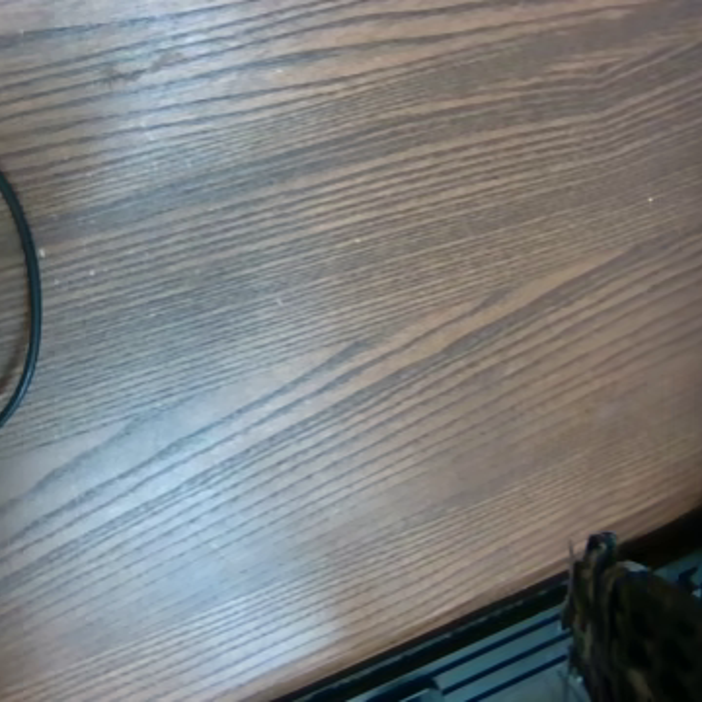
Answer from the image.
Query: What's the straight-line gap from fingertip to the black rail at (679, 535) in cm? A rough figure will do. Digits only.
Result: 42
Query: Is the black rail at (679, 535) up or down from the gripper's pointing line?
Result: down
